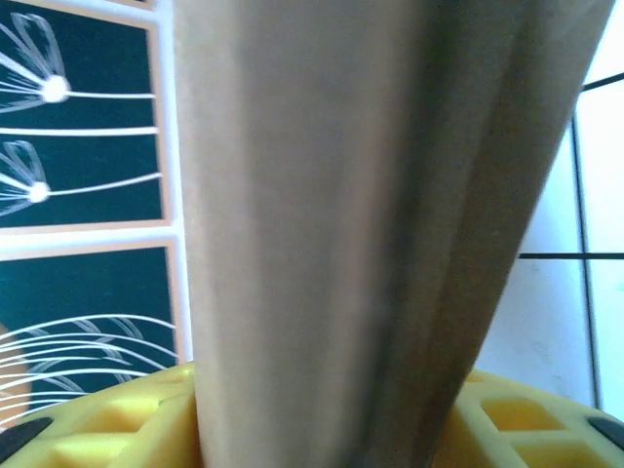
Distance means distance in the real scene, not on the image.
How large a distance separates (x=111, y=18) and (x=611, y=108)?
25.87 inches

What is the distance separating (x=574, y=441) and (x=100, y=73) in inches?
26.99

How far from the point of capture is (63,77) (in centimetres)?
54.8

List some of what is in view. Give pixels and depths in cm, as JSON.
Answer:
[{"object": "cardboard", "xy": [341, 214], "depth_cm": 4.8}]

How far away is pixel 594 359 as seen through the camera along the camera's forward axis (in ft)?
0.761

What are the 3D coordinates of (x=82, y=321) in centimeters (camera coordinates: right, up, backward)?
(-32.8, -12.2, -55.0)

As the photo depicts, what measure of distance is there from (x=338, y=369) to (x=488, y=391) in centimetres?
3.7

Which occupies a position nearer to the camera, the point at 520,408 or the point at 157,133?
the point at 520,408

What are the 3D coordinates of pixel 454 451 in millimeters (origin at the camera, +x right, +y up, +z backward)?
(26, -38, -68)

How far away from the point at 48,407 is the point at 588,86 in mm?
683

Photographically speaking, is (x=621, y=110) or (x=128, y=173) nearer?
(x=621, y=110)

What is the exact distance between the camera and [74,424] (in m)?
0.062

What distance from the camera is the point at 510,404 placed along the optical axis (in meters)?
0.071

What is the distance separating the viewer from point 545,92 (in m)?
0.047

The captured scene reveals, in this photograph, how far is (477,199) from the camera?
1.95 inches

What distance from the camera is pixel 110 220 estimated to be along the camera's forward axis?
575 millimetres

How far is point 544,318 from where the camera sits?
0.254 m

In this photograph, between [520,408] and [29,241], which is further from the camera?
[29,241]
